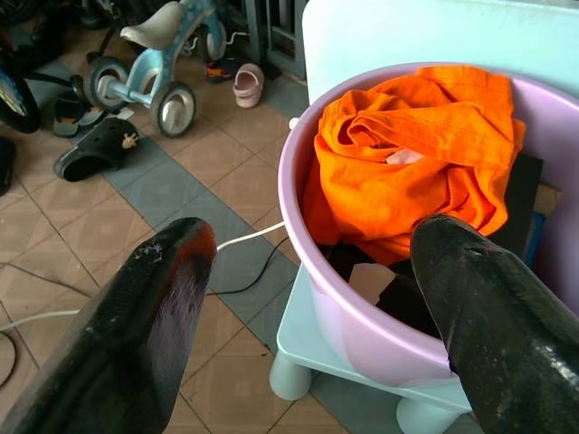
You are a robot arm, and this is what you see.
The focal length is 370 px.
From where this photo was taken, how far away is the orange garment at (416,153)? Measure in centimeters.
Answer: 28.4
